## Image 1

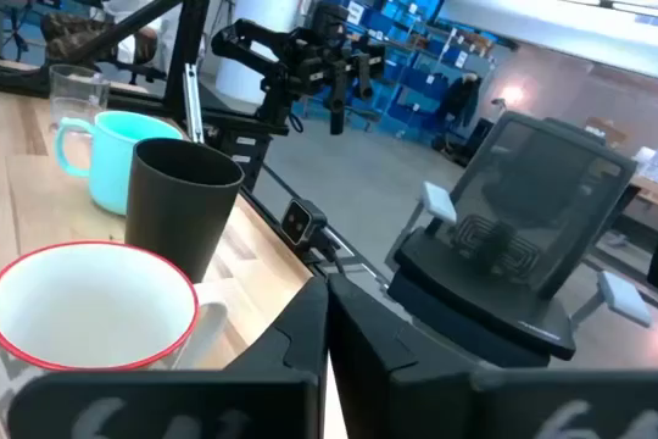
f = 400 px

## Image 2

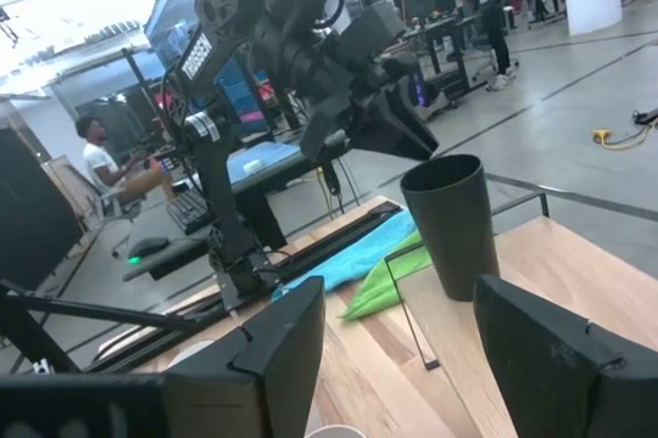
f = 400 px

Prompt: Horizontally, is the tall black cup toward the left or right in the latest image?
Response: right

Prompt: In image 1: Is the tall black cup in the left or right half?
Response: left

